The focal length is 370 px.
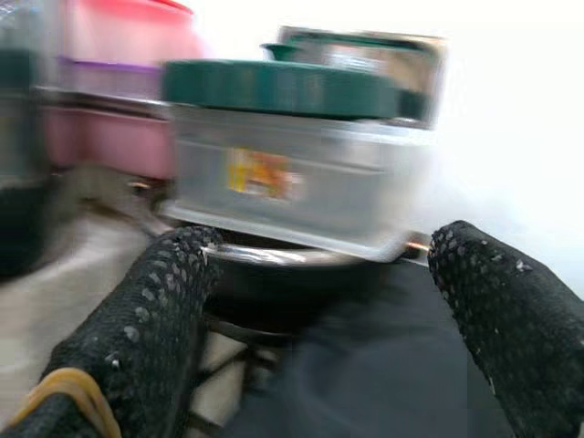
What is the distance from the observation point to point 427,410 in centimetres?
32.1

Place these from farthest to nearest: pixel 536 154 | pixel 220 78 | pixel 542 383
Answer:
pixel 536 154
pixel 220 78
pixel 542 383

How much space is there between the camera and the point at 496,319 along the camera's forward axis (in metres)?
0.07

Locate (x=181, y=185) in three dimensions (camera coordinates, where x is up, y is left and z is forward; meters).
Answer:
(0.041, 0.162, 0.538)

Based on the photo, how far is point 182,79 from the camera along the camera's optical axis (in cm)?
41.2

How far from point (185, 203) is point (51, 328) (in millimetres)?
240

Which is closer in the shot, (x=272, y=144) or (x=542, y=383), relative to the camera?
(x=542, y=383)

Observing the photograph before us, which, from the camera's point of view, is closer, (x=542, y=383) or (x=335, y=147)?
(x=542, y=383)

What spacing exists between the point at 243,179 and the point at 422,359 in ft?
0.96

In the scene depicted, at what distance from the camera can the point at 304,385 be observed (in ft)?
1.08

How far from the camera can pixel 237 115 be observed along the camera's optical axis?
439 mm

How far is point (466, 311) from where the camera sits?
0.08m

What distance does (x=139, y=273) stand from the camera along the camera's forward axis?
0.07 m

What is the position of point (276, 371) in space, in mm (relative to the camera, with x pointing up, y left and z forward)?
(-147, 15, 343)

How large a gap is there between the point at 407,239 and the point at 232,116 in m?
0.28

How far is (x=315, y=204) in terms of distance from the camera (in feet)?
1.46

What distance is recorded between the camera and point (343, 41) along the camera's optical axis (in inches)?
23.89

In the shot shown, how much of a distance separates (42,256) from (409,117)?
0.56 meters

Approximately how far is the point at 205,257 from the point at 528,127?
1.960ft

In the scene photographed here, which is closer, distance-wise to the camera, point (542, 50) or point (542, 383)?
point (542, 383)

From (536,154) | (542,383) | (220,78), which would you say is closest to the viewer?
(542,383)

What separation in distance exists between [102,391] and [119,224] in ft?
2.27

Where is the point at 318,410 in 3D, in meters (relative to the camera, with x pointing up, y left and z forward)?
(-0.162, -0.021, 0.304)
